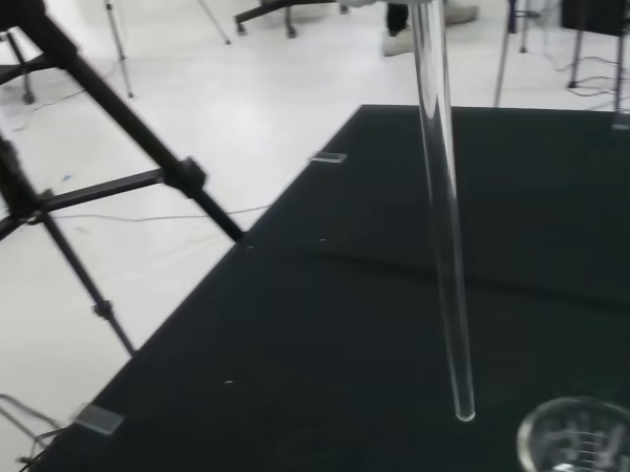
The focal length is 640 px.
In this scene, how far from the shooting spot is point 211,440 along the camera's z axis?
495mm

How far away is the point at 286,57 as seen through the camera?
315.5 centimetres

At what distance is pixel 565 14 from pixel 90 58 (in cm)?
254.5

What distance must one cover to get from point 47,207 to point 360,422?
0.444 m

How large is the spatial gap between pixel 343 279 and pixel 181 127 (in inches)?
89.63

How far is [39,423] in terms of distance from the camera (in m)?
1.542

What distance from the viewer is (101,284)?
1923 millimetres

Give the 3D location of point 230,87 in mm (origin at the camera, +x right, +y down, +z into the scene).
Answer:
(-393, -694, 2993)

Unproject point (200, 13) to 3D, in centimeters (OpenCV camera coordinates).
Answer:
(-71.6, -139.4, 402.2)

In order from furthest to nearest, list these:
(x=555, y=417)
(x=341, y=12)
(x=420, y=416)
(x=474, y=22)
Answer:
(x=341, y=12) → (x=474, y=22) → (x=420, y=416) → (x=555, y=417)

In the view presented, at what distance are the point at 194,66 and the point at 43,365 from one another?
2014 mm

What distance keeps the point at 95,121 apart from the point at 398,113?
7.917 feet

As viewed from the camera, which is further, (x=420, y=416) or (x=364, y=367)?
(x=364, y=367)

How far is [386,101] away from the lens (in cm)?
255.6

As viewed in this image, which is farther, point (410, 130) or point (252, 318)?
point (410, 130)

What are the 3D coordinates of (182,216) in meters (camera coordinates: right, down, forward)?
(-0.443, -0.065, 2.141)

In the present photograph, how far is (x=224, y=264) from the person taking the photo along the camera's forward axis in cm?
67.3

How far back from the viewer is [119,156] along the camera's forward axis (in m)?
2.620

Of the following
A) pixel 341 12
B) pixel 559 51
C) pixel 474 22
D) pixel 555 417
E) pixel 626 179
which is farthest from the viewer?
pixel 341 12

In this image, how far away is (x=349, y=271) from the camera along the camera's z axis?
62.5 centimetres

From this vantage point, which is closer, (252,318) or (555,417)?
(555,417)

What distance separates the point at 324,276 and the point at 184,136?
2.162 m

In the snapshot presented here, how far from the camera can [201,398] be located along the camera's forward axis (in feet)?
1.742
